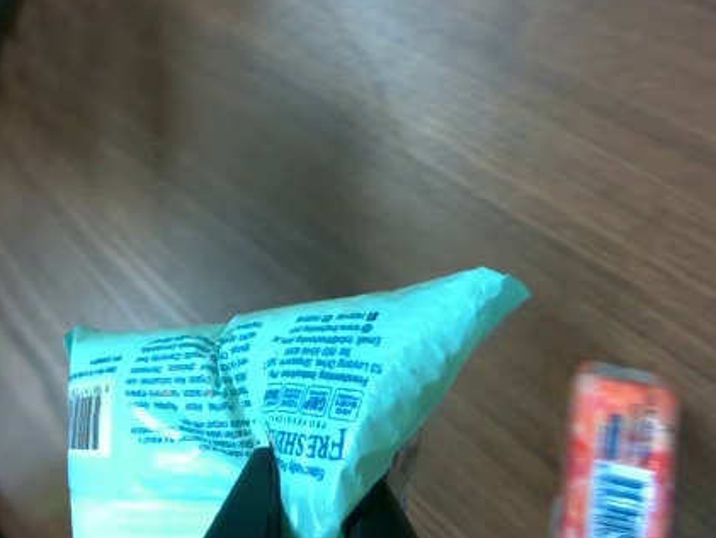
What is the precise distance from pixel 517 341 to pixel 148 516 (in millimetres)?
175

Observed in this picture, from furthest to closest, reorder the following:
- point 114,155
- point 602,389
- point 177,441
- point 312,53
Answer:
point 114,155, point 312,53, point 602,389, point 177,441

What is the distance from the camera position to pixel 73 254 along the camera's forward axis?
1.117 feet

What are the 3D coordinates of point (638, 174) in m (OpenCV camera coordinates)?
(0.111, -0.038, 0.228)

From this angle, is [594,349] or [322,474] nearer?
[322,474]

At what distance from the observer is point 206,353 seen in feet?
0.360

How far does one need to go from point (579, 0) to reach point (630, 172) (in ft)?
0.255

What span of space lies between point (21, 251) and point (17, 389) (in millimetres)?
93

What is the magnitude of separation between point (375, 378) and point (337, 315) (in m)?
0.018

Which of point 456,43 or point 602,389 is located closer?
point 602,389

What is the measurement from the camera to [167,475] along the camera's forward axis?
3.99 inches

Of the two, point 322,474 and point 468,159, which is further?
point 468,159

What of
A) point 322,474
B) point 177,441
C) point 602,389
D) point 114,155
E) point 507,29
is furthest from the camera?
point 114,155

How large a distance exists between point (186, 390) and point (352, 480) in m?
0.045

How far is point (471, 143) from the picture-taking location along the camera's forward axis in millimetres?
253

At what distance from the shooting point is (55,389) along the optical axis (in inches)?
13.31

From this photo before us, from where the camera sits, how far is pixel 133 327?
1.043 feet

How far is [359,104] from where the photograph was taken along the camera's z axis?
275 millimetres

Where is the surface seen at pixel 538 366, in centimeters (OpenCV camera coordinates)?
(7.5, 4.1, 23.6)

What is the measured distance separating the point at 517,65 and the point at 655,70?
2.10 inches

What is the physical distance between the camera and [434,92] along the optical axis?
26.1 centimetres

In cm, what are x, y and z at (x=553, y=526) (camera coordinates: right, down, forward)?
(7.9, 10.5, 22.9)

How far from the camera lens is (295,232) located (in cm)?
28.2
